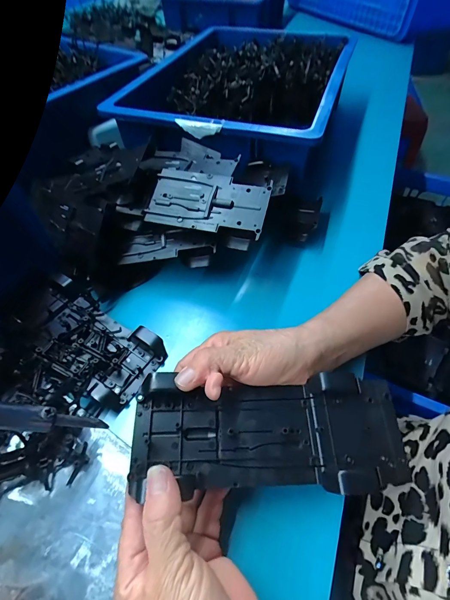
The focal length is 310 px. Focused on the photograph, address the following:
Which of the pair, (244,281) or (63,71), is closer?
(244,281)

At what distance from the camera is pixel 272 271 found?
43.5 cm

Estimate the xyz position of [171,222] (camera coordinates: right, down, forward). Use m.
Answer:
(-0.058, -0.085, 0.343)

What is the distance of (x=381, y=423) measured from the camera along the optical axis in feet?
0.794

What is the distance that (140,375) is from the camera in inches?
12.42

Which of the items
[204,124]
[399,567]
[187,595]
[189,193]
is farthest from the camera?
[204,124]

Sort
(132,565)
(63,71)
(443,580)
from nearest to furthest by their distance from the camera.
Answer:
(132,565) → (443,580) → (63,71)

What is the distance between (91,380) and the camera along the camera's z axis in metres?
0.288

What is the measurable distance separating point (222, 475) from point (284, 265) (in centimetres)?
28.8

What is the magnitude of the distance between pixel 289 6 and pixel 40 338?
1642 millimetres

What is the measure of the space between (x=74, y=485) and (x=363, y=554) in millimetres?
245

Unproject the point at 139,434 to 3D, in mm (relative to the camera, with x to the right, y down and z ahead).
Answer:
(-61, 96, 224)

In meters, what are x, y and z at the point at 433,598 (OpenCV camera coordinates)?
(0.131, 0.187, 0.197)

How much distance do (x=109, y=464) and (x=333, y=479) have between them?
0.176m

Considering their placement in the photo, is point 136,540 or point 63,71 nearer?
point 136,540

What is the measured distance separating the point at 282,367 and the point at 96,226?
24.4 cm

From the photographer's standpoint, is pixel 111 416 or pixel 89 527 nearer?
pixel 89 527

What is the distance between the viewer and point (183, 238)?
0.360m

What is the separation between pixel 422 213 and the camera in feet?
3.458

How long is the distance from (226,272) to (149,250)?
10.0cm

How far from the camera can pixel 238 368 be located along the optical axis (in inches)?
9.03

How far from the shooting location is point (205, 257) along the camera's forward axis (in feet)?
1.180

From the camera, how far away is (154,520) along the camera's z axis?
0.173 metres
